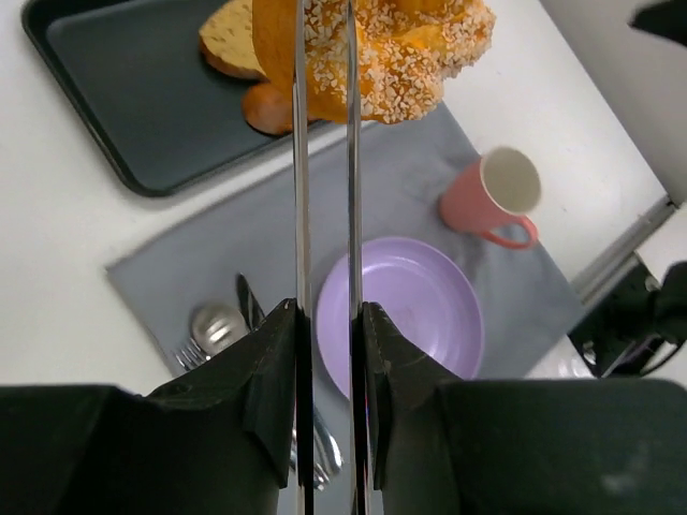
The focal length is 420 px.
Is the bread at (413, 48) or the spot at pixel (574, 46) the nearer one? That would be the bread at (413, 48).
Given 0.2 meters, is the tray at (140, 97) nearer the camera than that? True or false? False.
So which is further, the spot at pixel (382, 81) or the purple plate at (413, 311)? The purple plate at (413, 311) lies farther out.
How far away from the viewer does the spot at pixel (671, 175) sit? It's roughly 0.704 meters from the lens.
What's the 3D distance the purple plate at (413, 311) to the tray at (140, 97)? I get 0.379 meters.
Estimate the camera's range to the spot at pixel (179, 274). That's 0.408 meters.
